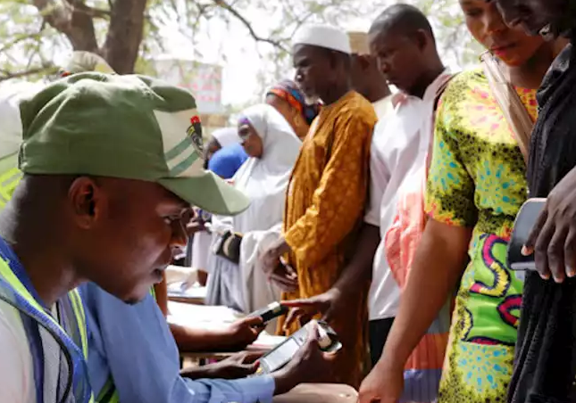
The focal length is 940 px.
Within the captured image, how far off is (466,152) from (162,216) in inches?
34.1

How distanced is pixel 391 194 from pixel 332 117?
583mm

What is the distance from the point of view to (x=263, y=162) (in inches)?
222

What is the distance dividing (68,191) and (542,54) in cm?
112

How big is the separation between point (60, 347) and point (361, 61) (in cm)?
347

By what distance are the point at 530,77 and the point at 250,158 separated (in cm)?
391

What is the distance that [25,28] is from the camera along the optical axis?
13.5 metres

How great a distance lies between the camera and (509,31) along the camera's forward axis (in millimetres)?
1953

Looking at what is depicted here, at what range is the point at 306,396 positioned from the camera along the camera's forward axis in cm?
274

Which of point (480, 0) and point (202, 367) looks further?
point (202, 367)

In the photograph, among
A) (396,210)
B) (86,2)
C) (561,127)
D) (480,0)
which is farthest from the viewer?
(86,2)

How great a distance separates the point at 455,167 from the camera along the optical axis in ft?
7.02

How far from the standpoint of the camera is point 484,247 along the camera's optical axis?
2.04 meters

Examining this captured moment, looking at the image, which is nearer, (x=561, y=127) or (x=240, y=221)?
(x=561, y=127)

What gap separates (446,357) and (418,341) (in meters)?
0.12

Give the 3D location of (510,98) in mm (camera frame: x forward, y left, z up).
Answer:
(2021, -482, 223)

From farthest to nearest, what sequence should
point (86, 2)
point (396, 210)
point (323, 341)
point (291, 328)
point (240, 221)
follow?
point (86, 2) → point (240, 221) → point (291, 328) → point (396, 210) → point (323, 341)

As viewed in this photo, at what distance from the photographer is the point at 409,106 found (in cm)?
358

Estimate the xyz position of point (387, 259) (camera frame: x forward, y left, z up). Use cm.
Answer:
(296, -31, -19)

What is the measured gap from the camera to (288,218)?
4.17 meters

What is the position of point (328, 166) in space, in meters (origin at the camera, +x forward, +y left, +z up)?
(3.81, -0.16, 0.14)

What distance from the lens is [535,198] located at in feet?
4.75

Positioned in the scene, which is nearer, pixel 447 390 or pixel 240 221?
pixel 447 390
